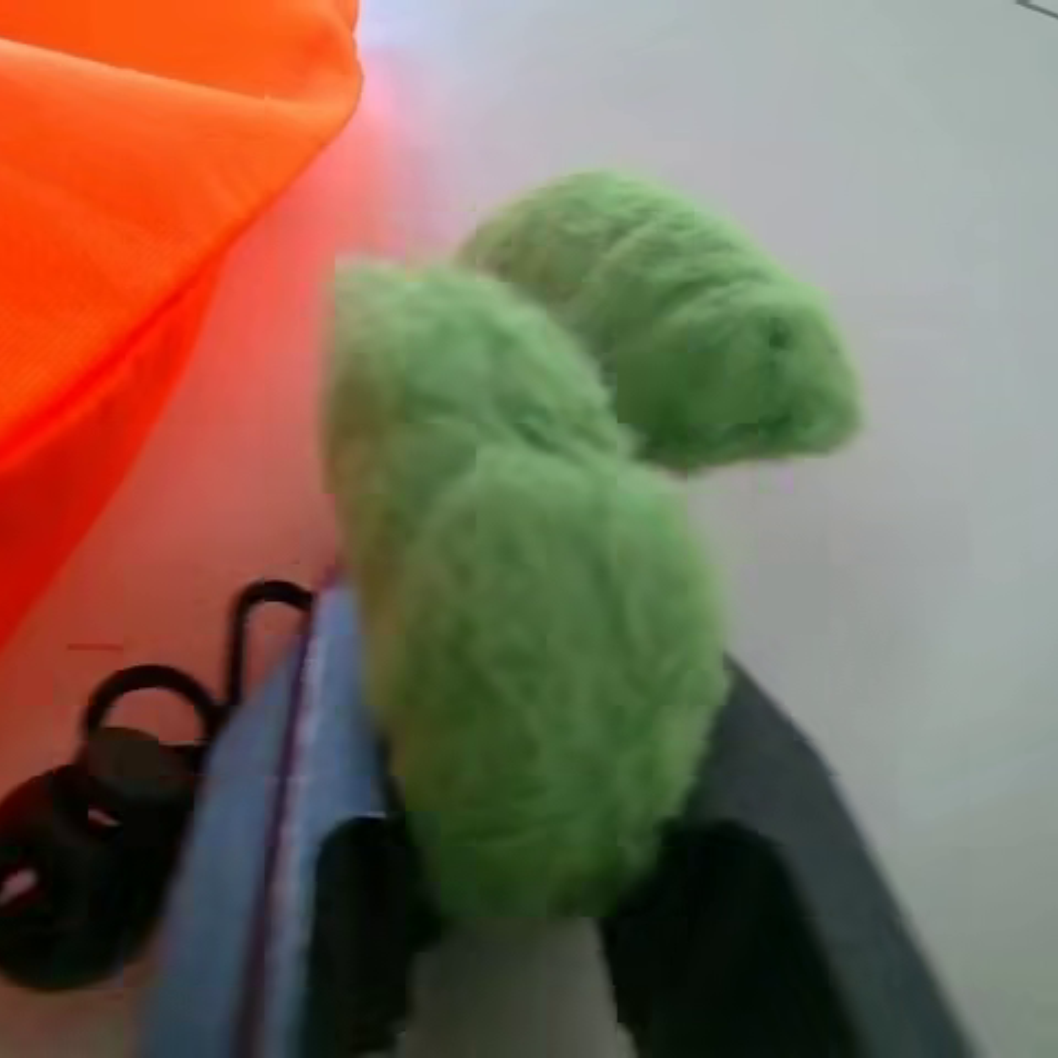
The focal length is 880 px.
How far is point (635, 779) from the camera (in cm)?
5.8
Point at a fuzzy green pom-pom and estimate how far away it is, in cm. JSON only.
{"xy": [721, 358], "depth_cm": 6.7}
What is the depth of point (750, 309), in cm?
6.7
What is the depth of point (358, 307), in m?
0.064
